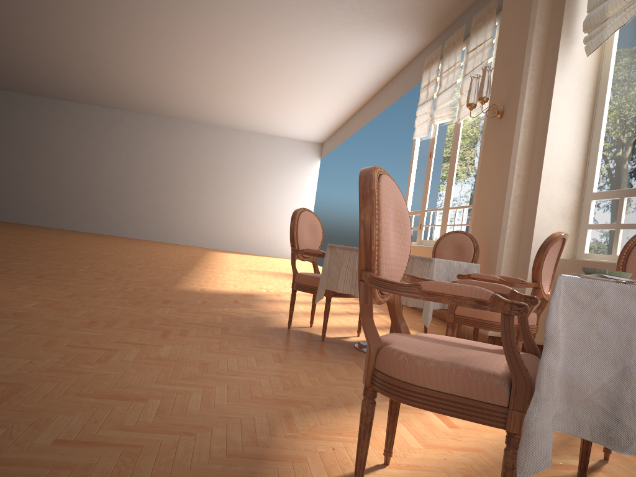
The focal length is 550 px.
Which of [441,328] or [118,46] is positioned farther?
[118,46]

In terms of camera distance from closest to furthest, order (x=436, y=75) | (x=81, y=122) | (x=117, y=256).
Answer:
(x=436, y=75) < (x=117, y=256) < (x=81, y=122)

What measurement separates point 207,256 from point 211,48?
4.69 meters

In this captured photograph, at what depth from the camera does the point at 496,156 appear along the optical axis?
456 cm

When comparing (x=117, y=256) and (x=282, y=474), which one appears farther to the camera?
(x=117, y=256)

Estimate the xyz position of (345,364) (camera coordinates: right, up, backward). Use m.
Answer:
(0.16, -0.69, -3.17)

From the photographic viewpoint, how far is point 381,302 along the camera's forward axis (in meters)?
1.65

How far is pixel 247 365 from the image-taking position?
112 inches

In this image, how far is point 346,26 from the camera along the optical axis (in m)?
8.41

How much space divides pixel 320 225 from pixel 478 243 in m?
1.38

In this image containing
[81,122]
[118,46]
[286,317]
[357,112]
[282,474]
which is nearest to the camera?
[282,474]

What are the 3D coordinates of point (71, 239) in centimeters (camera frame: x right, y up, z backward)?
(-549, 13, -1224)

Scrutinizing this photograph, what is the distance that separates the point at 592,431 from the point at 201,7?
8.72m

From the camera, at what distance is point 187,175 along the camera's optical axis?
58.8 ft

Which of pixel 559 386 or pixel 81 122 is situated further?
pixel 81 122

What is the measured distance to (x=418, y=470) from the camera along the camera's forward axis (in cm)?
176

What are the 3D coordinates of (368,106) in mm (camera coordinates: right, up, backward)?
(1137, 3115, -12368)

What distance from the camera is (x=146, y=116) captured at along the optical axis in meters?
17.7

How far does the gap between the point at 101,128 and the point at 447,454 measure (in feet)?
58.2

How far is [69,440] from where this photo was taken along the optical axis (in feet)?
5.34

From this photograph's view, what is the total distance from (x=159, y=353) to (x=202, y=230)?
15.5 metres

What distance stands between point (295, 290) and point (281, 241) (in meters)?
14.4

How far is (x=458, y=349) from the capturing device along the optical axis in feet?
5.08
